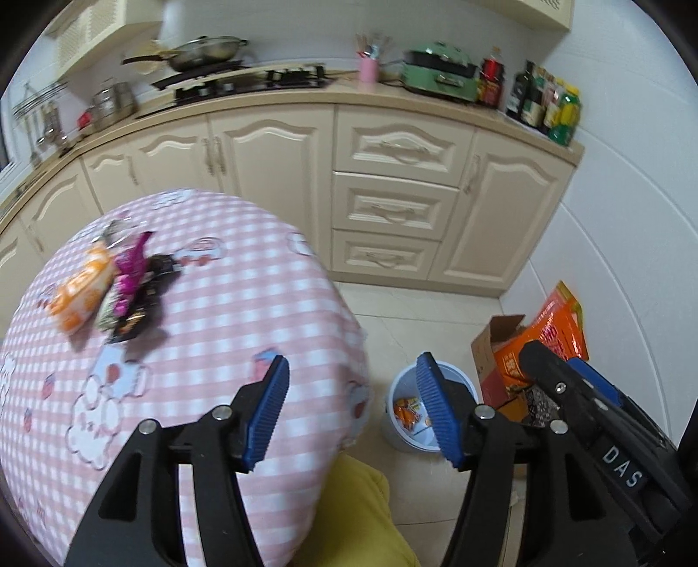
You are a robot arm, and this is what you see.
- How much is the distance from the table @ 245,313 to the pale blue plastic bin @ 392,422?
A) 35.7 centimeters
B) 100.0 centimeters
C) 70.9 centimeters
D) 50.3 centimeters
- D) 50.3 centimeters
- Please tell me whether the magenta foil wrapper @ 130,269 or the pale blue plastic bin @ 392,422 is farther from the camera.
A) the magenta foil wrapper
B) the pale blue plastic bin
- B) the pale blue plastic bin
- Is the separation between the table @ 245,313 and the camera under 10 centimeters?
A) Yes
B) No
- B) No
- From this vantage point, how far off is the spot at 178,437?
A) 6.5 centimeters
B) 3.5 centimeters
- A) 6.5 centimeters
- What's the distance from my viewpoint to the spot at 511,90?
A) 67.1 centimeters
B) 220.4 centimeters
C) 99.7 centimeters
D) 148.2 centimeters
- A) 67.1 centimeters
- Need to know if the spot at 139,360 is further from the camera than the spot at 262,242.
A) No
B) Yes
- A) No
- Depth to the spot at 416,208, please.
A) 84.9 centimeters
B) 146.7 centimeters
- A) 84.9 centimeters
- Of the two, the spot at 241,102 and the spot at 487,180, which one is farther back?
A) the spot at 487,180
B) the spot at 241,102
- A) the spot at 487,180
